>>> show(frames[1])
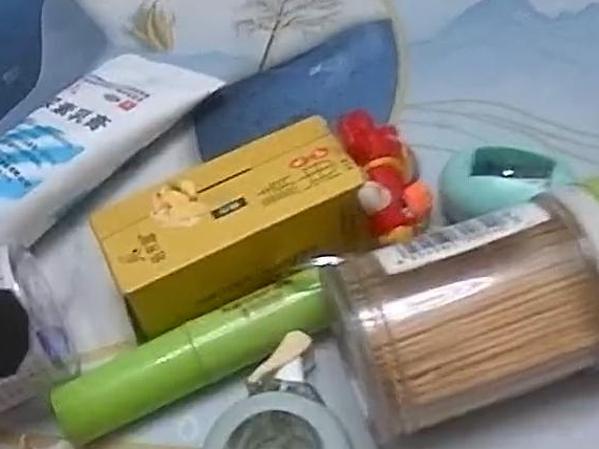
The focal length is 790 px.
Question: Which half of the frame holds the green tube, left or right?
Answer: left

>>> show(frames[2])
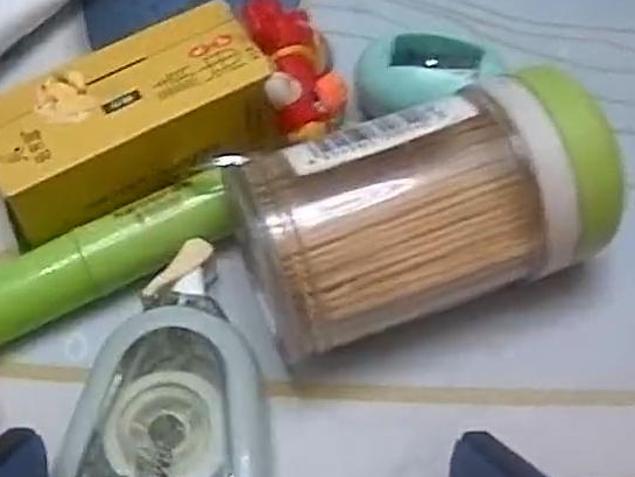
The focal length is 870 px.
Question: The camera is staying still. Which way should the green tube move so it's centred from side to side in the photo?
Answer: right

